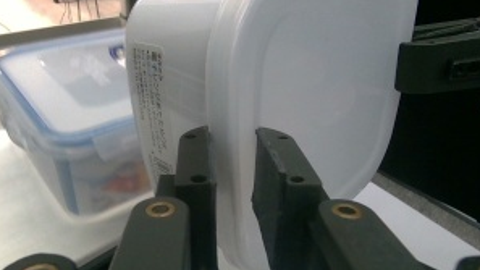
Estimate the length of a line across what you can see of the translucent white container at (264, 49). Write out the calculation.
Actual size ≈ 14.5 cm
Opposite edges: (138, 122), (393, 122)
Apparent size = 393 - 138 = 255 px
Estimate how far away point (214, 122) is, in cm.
12.1
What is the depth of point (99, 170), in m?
0.19
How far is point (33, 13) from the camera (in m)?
2.26
